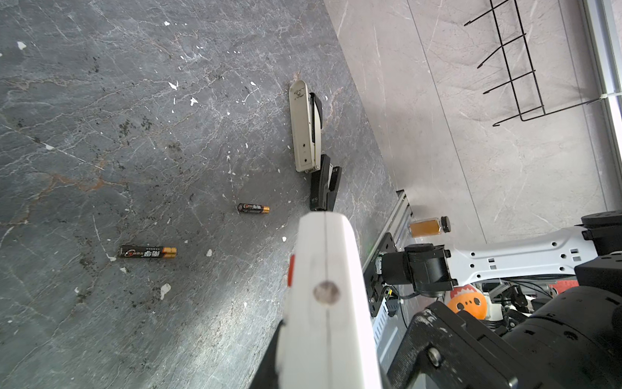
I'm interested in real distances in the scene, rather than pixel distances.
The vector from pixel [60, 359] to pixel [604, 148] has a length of 900 mm.
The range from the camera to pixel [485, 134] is 621 mm.
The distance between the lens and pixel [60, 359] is 186 mm.
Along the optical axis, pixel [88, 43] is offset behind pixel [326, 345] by 180 mm.
